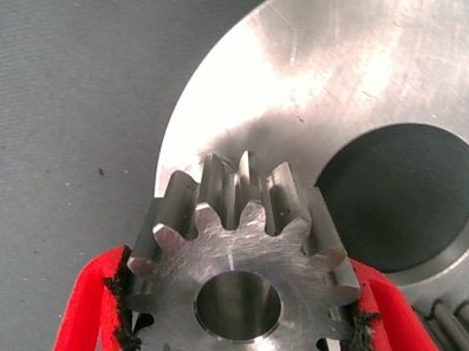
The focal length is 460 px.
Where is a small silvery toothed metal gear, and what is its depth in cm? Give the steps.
Position in the image: (246, 277)
Endpoints: (151, 315), (336, 235)
Size in pixels = √((336 − 151)² + (315 − 235)²) = 202 px
Real size ≈ 3.6 cm
Depth = focal length × real size ÷ size in pixels = 460 × 3.6 ÷ 202 = 8.2 cm
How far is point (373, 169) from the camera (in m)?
0.129
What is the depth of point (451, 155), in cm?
12.7
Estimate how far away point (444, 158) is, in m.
0.127
